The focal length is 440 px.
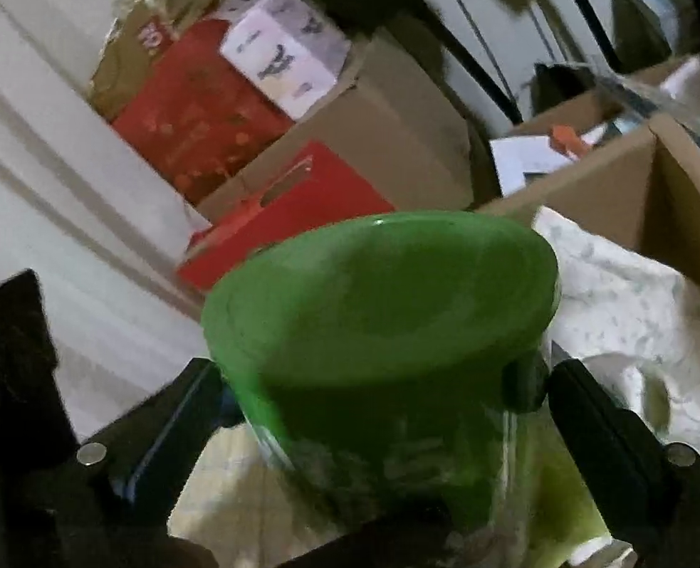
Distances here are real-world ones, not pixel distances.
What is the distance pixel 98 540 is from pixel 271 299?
0.073 metres

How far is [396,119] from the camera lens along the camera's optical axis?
21.22 inches

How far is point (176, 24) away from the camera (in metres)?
0.491

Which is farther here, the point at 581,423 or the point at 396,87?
the point at 396,87

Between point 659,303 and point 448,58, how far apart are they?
0.782m

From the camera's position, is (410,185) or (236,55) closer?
(236,55)

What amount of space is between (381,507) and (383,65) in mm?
599

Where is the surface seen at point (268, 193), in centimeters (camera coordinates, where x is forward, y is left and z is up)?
(57.6, 11.1, 12.1)

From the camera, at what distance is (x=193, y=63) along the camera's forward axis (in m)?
0.518

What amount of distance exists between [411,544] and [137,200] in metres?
0.712

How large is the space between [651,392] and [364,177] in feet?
1.673

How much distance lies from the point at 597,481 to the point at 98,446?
104 millimetres

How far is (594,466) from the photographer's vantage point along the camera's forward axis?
0.080m

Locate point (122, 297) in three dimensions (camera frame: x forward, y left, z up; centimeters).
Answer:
(55.6, 31.9, -2.4)

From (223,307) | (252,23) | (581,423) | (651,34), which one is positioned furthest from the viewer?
(651,34)

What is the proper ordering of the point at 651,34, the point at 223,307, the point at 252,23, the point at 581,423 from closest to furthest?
1. the point at 581,423
2. the point at 223,307
3. the point at 252,23
4. the point at 651,34

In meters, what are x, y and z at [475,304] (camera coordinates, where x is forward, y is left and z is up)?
(0.094, -0.028, -0.005)

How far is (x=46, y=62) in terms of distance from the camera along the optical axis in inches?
20.71

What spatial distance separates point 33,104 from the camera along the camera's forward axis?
512mm

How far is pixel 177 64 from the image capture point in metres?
0.518

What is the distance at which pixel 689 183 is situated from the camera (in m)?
0.142

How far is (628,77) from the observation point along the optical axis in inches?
17.40

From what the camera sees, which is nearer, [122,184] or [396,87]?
[396,87]
